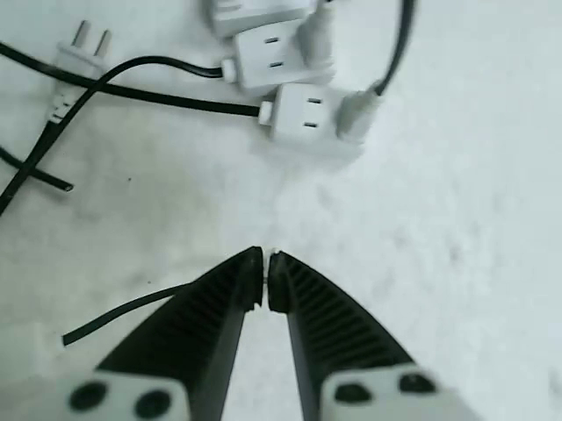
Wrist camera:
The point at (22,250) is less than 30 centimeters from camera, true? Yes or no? yes
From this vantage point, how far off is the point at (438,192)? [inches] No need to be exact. The depth is 8 inches.
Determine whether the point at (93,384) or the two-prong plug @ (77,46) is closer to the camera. The closer one is the point at (93,384).
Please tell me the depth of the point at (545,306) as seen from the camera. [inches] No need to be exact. It's about 8 inches away.
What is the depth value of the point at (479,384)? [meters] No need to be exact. Around 0.20 meters.
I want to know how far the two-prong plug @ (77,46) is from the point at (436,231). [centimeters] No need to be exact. Straight line: 21 centimeters.
